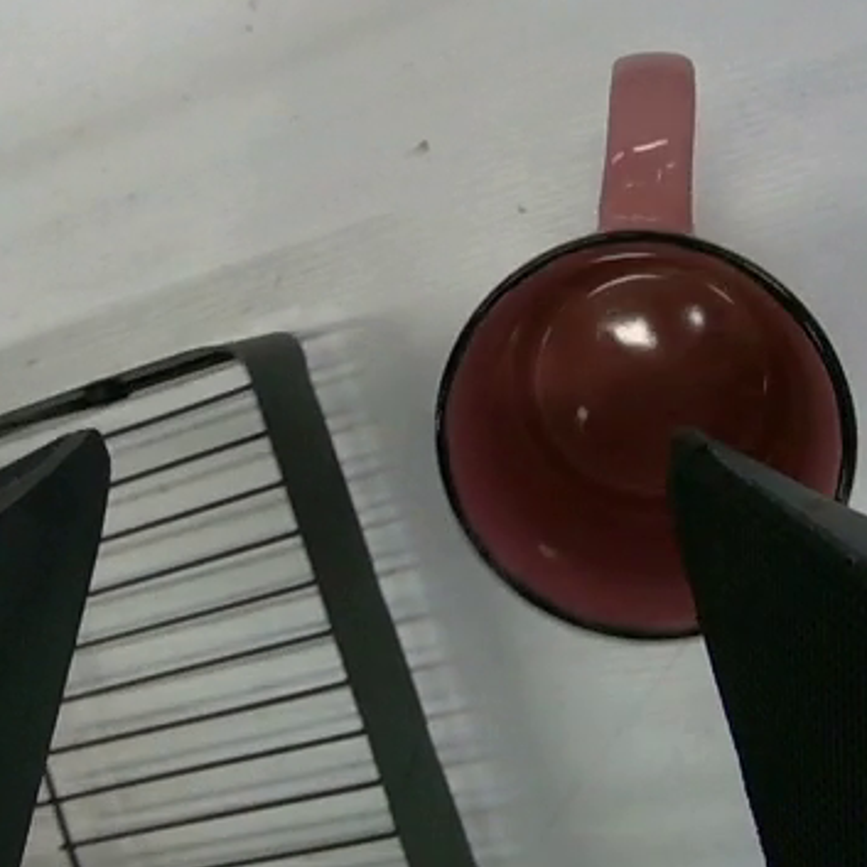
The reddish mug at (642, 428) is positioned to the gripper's right.
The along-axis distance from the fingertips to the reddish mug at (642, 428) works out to 9 centimeters.
